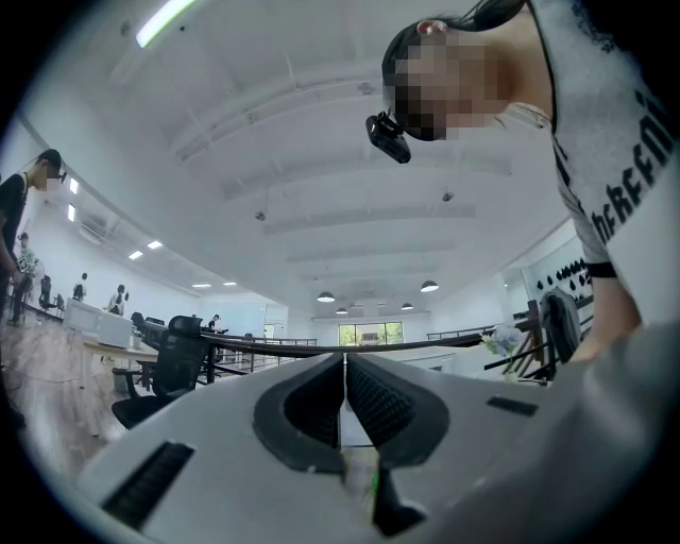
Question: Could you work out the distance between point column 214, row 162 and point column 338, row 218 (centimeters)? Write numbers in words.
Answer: two hundred seventy-five centimetres

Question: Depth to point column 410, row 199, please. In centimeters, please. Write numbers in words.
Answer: three hundred two centimetres

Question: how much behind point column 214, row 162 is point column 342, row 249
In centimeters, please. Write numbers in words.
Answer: two hundred eighty-two centimetres

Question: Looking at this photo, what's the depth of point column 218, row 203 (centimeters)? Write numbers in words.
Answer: two hundred sixty-eight centimetres

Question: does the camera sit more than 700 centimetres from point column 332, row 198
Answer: nope

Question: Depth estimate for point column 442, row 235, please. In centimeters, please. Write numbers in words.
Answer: four hundred one centimetres

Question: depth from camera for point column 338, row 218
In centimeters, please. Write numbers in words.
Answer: three hundred sixty-five centimetres

